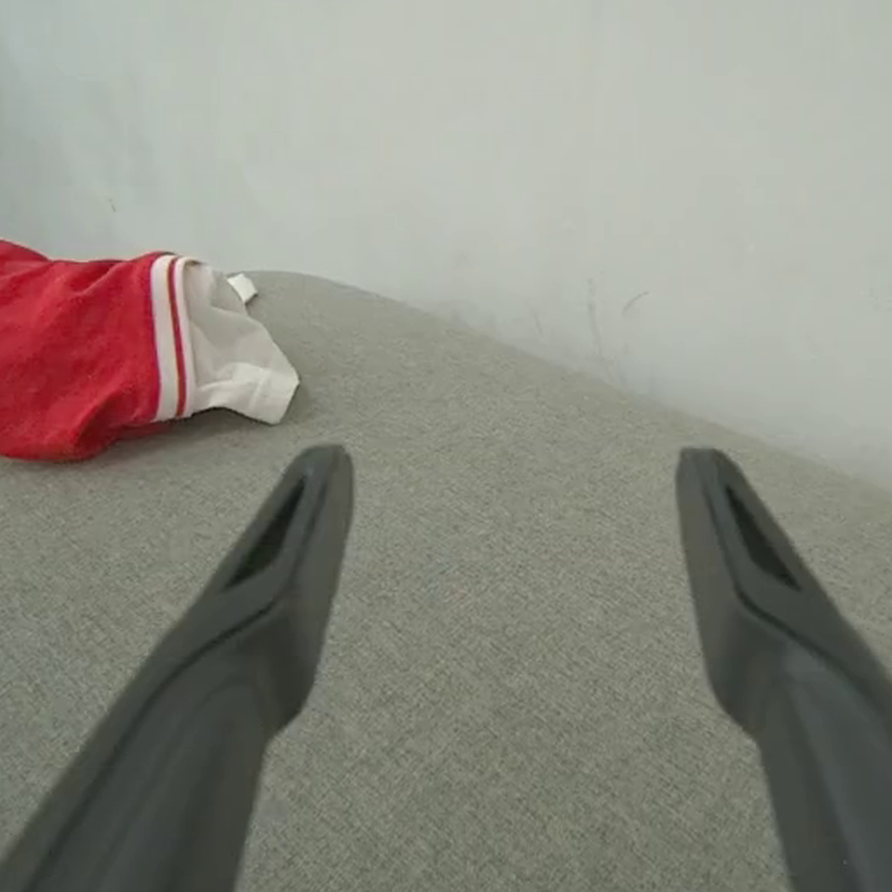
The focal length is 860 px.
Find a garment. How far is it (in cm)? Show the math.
Pixel: (57, 351)
Opposite edges: (86, 457), (101, 259)
Size in the image = √((101 − 86)² + (457 − 259)²) = 199 px
True size ≈ 10.0 cm
Depth = focal length × true size ÷ size in the image = 860 × 10.0 ÷ 199 = 43.2 cm
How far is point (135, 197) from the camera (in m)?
1.14
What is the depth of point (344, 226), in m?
0.85
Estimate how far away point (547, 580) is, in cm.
33.0
